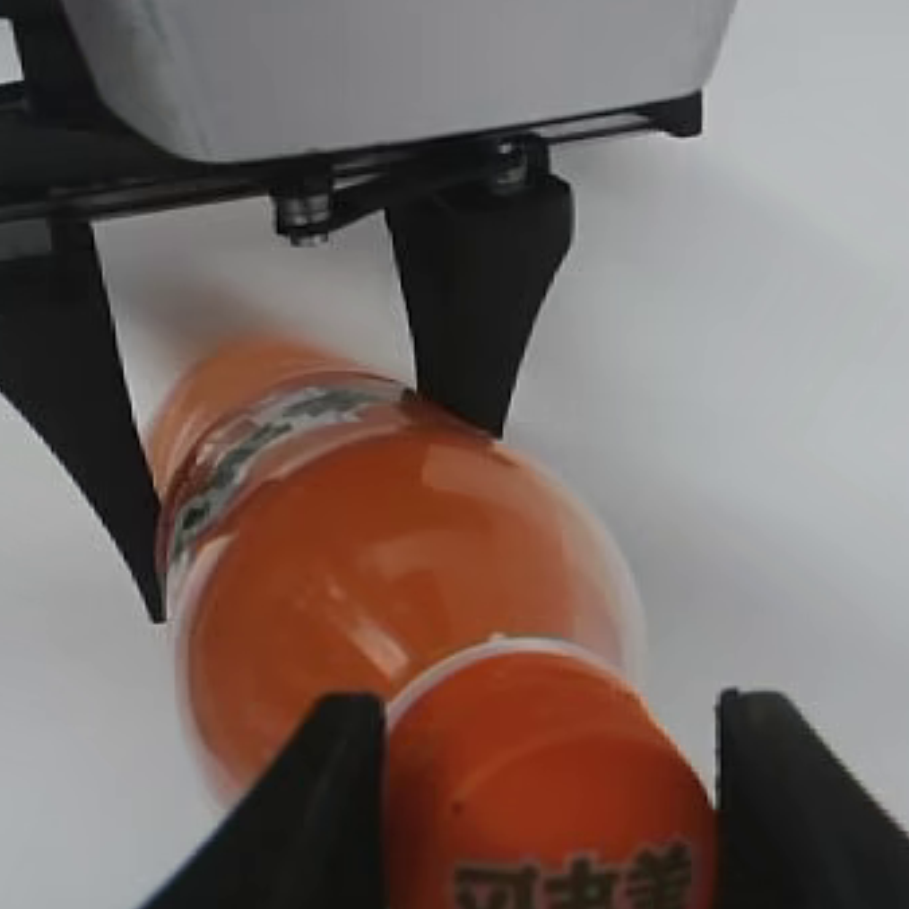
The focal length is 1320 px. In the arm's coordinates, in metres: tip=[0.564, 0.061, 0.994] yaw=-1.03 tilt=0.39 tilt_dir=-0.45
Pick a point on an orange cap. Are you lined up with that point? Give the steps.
Orange cap: pixel (547, 821)
Spot straight below the gripper: (555, 800)
Gap right in the image ≈ -0.004 m
Gap up in the image ≈ 0.003 m
Image right, in the arm's axes = (cos(yaw), sin(yaw)) = (cos(-1.03), sin(-1.03)) = (0.515, -0.857)
Image up, in the arm's axes = (-sin(yaw), cos(yaw)) = (0.857, 0.515)
Move = gap right × image right + gap up × image up = -0.004 × (0.515, -0.857) + 0.003 × (0.857, 0.515) = (0.001, 0.005) m
Target = tip + move = (0.564, 0.061) + (0.001, 0.005) = (0.565, 0.066) m
Length of the move = √(0.001² + 0.005²) = 0.005 m
Lined up (within 0.02 m)? 0.005 < 0.02, so yes
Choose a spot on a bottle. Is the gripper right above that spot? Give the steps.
Bottle: pixel (356, 544)
Spot straight below the gripper: (555, 800)
Gap right in the image ≈ -0.008 m
Gap up in the image ≈ 0.015 m
Image right, in the arm's axes = (cos(yaw), sin(yaw)) = (cos(-1.03), sin(-1.03)) = (0.515, -0.857)
Image up, in the arm's axes = (-sin(yaw), cos(yaw)) = (0.857, 0.515)
Move = gap right × image right + gap up × image up = -0.008 × (0.515, -0.857) + 0.015 × (0.857, 0.515) = (0.009, 0.015) m
Target = tip + move = (0.564, 0.061) + (0.009, 0.015) = (0.573, 0.076) m
Length of the move = √(0.009² + 0.015²) = 0.017 m
Lined up (within 0.02 m)? 0.017 < 0.02, so yes
